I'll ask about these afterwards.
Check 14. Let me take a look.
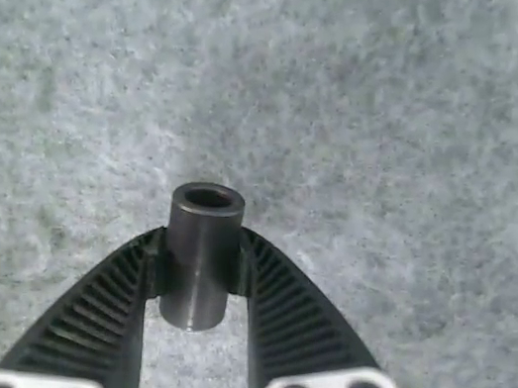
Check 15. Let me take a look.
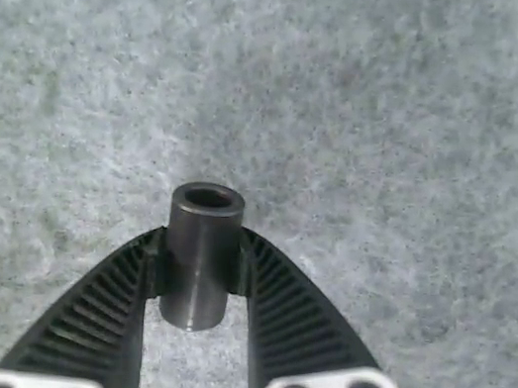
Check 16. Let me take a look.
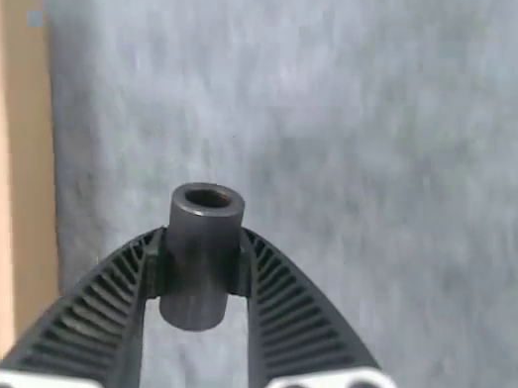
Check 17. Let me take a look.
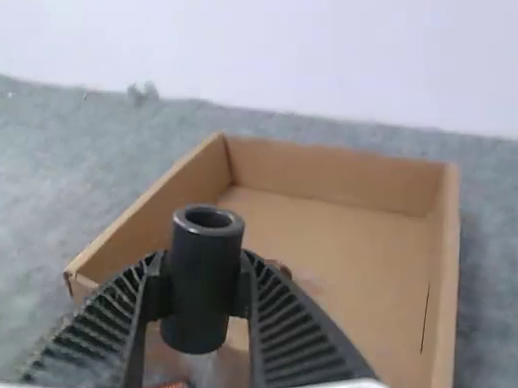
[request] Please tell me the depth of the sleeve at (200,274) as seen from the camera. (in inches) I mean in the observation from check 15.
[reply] Roughly 4.5in
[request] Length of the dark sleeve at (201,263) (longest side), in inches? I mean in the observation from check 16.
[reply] Roughly 1.6in
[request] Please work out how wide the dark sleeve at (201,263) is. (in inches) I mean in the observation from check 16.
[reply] Roughly 0.7in
